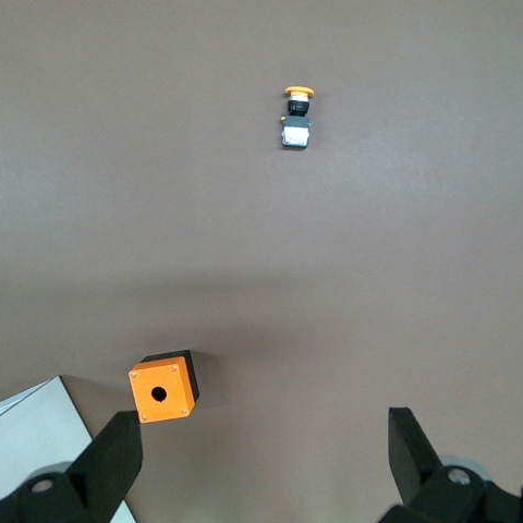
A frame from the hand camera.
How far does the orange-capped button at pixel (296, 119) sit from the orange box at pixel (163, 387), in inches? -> Going straight from the orange box at pixel (163, 387) to the orange-capped button at pixel (296, 119) covers 16.1 in.
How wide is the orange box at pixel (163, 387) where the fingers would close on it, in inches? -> The width of the orange box at pixel (163, 387) is 3.4 in.
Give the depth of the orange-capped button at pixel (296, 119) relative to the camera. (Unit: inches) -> The orange-capped button at pixel (296, 119) lies at roughly 22.2 in from the camera.
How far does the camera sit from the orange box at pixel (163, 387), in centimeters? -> The orange box at pixel (163, 387) lies at roughly 58.4 cm from the camera.
